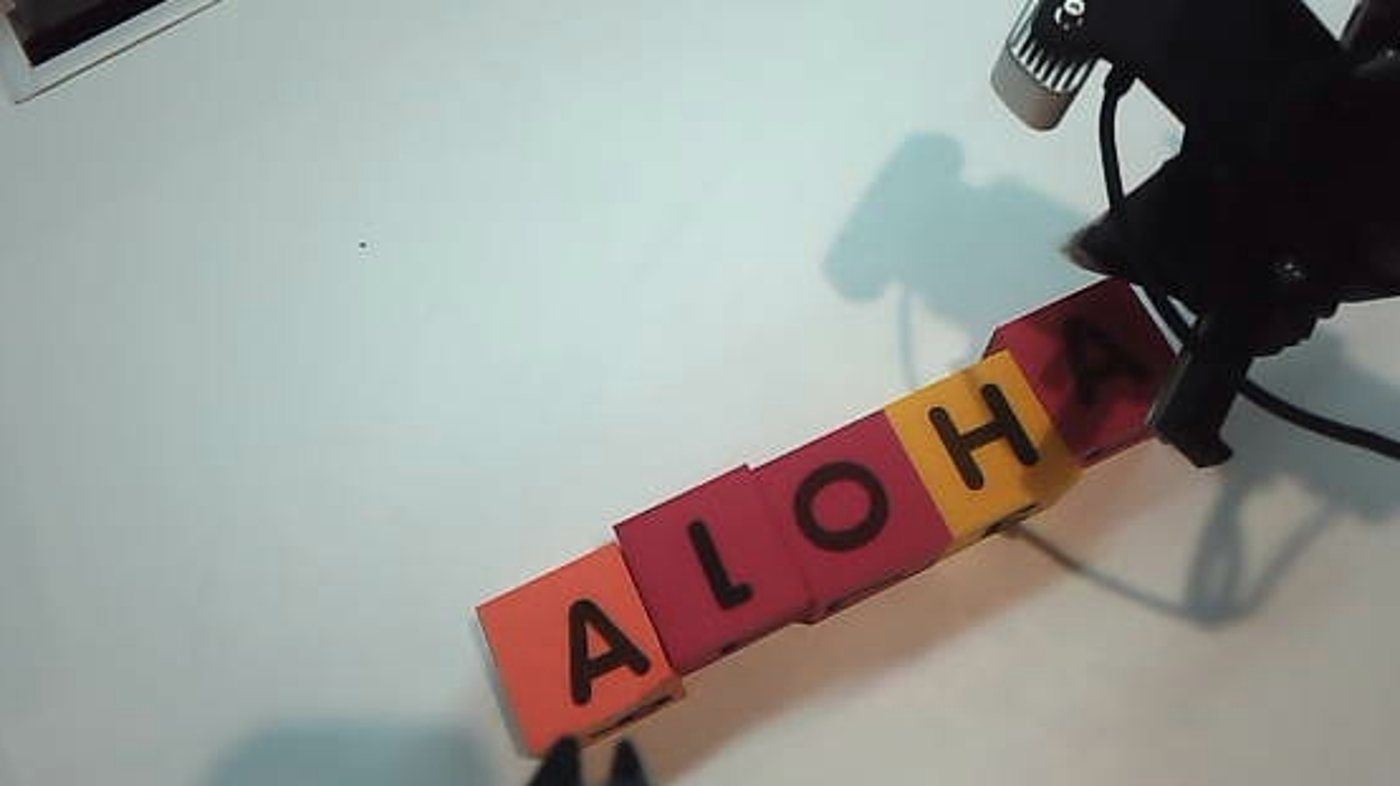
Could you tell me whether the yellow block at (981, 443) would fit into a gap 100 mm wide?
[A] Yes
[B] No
[A]
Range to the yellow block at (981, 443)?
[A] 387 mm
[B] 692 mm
[A]
